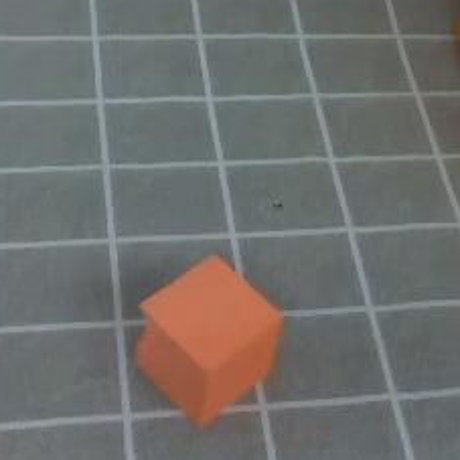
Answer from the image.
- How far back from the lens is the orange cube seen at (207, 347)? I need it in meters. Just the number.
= 0.429
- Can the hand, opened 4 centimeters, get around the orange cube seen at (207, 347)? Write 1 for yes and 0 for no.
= 0
